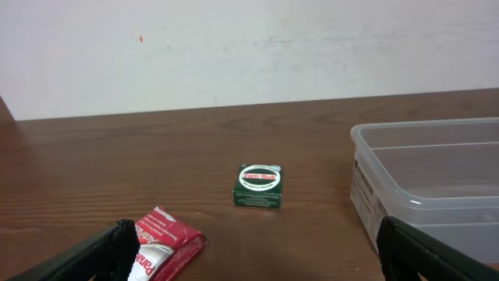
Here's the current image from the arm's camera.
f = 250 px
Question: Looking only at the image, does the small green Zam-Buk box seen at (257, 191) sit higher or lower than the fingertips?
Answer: In the image, the small green Zam-Buk box seen at (257, 191) appears higher than the fingertips.

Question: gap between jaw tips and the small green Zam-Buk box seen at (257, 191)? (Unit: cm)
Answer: The small green Zam-Buk box lies roughly 22.7 centimetres from the fingertips.

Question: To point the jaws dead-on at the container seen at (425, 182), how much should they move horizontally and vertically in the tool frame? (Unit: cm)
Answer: The in-plane displacement from the gripper axis to the container seen at (425, 182) amounts to 24.0 centimetres to the right and 13.1 centimetres down.

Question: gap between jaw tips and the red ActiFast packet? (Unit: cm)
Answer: The red ActiFast packet lies roughly 18.3 centimetres from the fingertips.

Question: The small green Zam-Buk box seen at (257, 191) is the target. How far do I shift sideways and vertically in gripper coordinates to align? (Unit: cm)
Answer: To line the gripper up with the small green Zam-Buk box seen at (257, 191) in its own frame, it should move 0.8 centimetres to the right and 12.6 centimetres down.

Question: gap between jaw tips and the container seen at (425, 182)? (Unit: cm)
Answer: The container lies roughly 34.8 centimetres from the fingertips.

